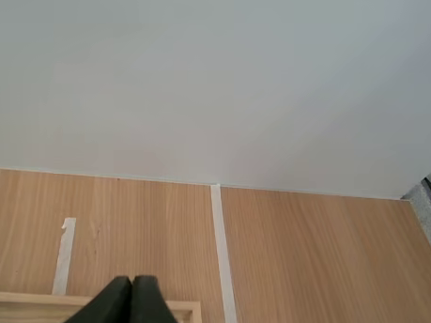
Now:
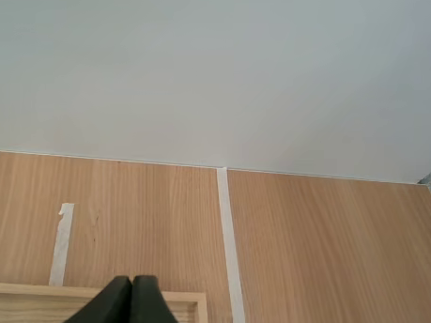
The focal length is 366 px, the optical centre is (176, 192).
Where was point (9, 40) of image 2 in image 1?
[20, 68]
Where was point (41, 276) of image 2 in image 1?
[45, 286]
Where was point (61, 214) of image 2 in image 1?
[64, 228]
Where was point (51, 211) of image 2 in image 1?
[54, 225]
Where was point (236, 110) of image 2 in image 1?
[227, 131]
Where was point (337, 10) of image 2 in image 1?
[316, 43]
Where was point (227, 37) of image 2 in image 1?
[218, 65]
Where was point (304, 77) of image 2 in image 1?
[289, 101]
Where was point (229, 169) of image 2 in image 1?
[222, 186]
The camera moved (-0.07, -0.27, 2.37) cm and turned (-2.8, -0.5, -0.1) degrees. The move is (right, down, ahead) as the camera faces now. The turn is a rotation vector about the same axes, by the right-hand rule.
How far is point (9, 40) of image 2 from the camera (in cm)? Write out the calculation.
Match in image 1: (20, 68)
Lens distortion: small
Corrected for the turn = (20, 68) rotated by (2.8, 0.5, 0.1) degrees = (21, 48)
Disparity in x = 21 - 9 = 12 px
Pixels from centre = 21 - 176 = -155 px
Depth = (focal length · move right - pixels from centre · move ahead) / disparity = (366 · (-0.07) - (-155) · 2.37) / 12 = (-25.62 - (-367.35)) / 12 = 341.73 / 12 = 28.5 cm
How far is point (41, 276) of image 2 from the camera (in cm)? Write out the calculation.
Match in image 1: (45, 286)
Lens distortion: small
Corrected for the turn = (45, 286) rotated by (2.8, 0.5, 0.1) degrees = (50, 267)
Disparity in x = 50 - 41 = 9 px, too small to triangulate
Depth by eye ≈ 32.2 cm
